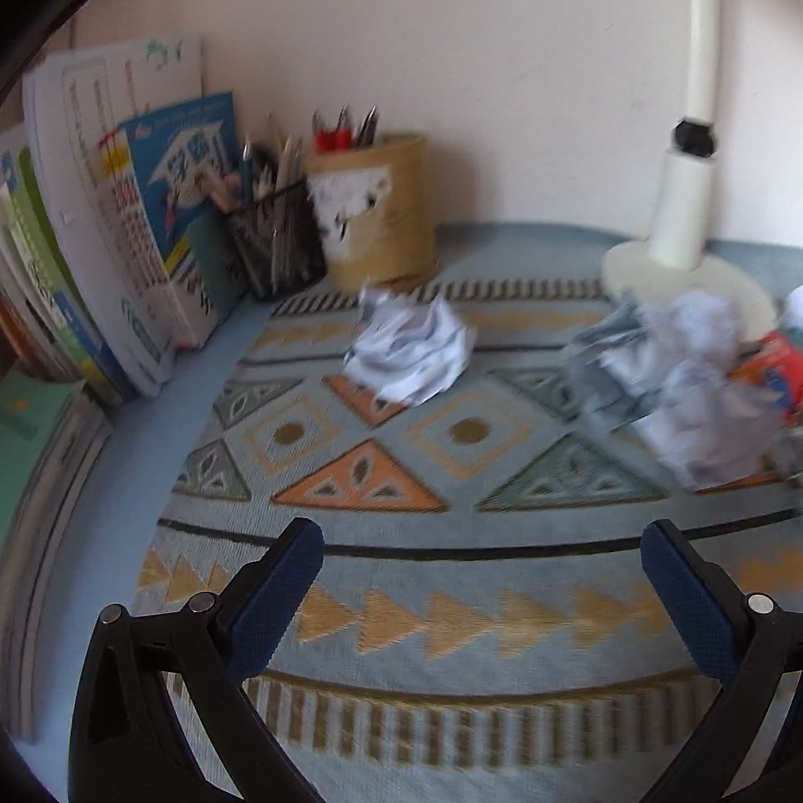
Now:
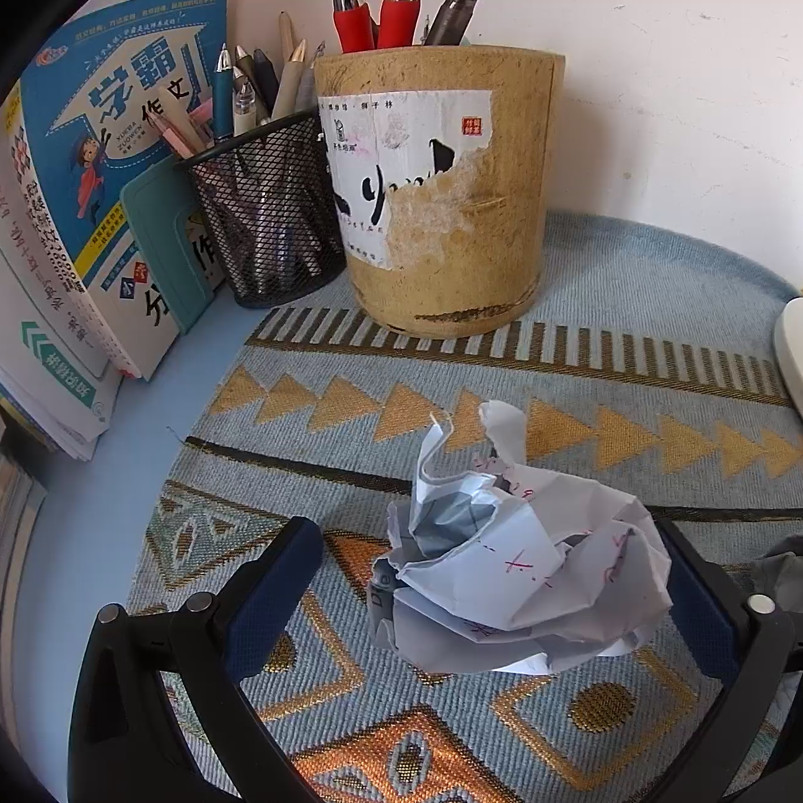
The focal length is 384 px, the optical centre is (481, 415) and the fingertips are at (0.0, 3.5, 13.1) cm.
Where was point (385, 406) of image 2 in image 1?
[355, 327]
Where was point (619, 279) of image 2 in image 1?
[491, 255]
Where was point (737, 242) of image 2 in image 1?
[578, 216]
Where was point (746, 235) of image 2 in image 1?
[583, 209]
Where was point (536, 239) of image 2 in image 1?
[426, 235]
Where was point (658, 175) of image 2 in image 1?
[509, 185]
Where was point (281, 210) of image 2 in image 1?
[286, 240]
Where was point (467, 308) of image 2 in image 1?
[393, 277]
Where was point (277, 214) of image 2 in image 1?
[283, 243]
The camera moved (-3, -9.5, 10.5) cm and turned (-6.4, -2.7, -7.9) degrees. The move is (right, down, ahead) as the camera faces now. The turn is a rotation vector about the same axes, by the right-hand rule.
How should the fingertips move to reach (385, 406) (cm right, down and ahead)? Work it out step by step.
Match in image 1: (355, 327)
Lens distortion: too large to triangulate
Estimated depth ≈ 13.9 cm
Right of the camera = (x - centre x) × depth / focal length = (385 - 481) × 13.9 / 384 = -3.5 cm
Down from the camera = (y - centre y) × depth / focal length = (406 - 415) × 13.9 / 384 = -0.3 cm
From the fingertips = (right, down, depth) - fingertips = (-3.5, -0.3, 13.9) - (0.0, 3.5, 13.1) = (-3.5, -3.8, 0.8) cm
Is that point where the fingertips would close? no
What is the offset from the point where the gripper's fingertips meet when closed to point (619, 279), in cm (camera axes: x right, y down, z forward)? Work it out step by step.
Match in image 1: (491, 255)
Lens distortion: too large to triangulate
Estimated depth ≈ 19.1 cm
Right of the camera ≈ 7.6 cm
Down from the camera ≈ -7.5 cm
From the fingertips = (right, down, depth) - fingertips = (7.6, -7.5, 19.1) - (0.0, 3.5, 13.1) = (7.6, -11.0, 6.0) cm
Is that point where the fingertips would close? no
